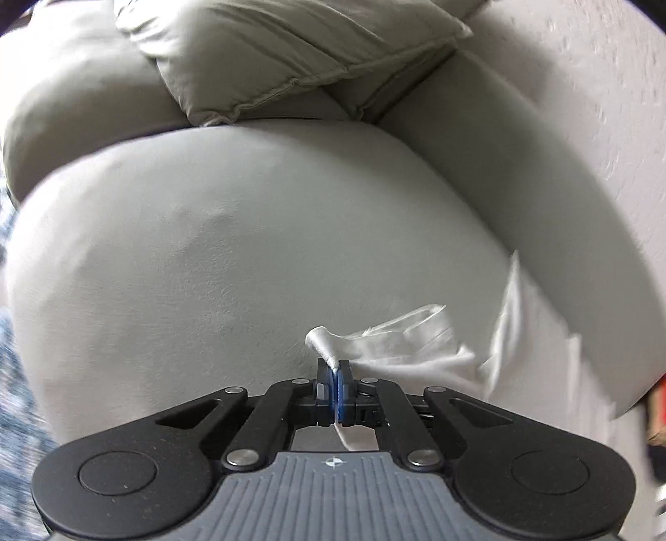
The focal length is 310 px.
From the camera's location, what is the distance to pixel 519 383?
1.081 ft

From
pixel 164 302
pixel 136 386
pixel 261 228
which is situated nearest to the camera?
pixel 136 386

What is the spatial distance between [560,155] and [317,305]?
562 millimetres

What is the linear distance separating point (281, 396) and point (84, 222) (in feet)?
0.61

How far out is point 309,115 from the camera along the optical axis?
0.41 m

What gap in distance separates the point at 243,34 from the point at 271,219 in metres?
0.28

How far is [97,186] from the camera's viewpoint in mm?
173

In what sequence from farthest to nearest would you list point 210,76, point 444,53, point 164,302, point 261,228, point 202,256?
point 444,53 > point 210,76 > point 261,228 > point 202,256 > point 164,302

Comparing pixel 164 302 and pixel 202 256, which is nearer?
pixel 164 302

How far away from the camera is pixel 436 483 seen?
5.1 cm

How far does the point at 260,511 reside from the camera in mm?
44

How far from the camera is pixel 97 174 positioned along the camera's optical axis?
0.18 meters

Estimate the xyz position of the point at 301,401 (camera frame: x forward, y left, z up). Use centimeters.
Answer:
(9.4, 1.1, -3.5)

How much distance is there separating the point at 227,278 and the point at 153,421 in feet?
0.45

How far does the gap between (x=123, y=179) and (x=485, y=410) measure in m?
0.27

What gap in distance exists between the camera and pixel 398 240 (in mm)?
332

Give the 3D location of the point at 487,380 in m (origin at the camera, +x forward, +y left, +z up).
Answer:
(0.290, -0.161, -0.095)

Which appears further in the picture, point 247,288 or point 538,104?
point 538,104

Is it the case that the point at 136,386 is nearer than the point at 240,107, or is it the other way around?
the point at 136,386

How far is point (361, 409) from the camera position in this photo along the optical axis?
94mm

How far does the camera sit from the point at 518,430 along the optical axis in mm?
62

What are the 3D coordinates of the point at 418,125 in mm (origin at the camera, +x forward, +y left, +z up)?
(533, -164, 328)

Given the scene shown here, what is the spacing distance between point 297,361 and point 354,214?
0.602ft
